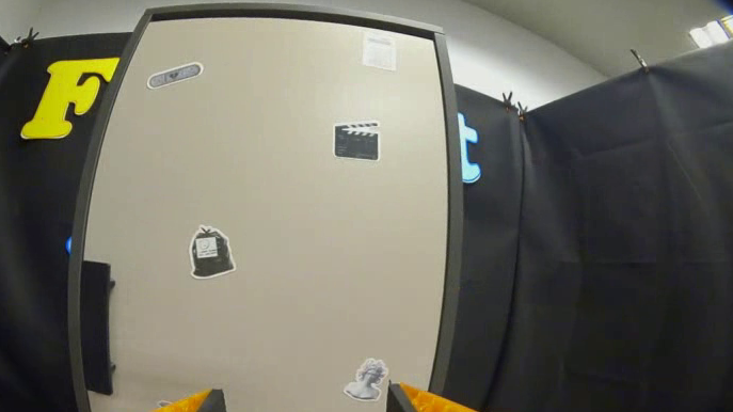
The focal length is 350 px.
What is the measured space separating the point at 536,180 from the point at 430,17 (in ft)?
3.07

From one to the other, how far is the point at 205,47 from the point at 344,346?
1.137 feet

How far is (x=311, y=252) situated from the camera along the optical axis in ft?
0.86

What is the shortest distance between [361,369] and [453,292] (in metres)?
0.11

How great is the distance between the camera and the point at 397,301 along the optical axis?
26.9 centimetres

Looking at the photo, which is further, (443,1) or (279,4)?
(443,1)

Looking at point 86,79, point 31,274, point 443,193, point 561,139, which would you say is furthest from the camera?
point 561,139

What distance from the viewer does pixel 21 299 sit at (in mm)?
467

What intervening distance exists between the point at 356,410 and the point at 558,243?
80.7 cm

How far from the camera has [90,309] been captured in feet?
0.64

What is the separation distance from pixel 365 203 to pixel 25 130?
35.37 inches

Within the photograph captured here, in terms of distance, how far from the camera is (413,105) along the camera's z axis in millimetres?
311

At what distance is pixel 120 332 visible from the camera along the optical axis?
21.0 cm

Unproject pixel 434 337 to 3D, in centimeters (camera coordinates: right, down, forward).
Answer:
(6.3, 12.5, 27.0)

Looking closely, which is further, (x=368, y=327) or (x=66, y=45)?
(x=66, y=45)

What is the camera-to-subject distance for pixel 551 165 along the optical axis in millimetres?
925

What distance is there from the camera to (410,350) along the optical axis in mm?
264

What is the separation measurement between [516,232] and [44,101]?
1392mm

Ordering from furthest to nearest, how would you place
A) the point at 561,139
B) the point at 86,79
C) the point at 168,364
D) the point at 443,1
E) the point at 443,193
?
1. the point at 443,1
2. the point at 561,139
3. the point at 86,79
4. the point at 443,193
5. the point at 168,364

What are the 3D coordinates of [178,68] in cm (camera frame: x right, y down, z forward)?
(-17.4, -16.0, 27.4)

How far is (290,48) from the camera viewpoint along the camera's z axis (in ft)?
0.99

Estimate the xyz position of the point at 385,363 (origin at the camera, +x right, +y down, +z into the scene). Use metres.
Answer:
(0.021, 0.147, 0.257)
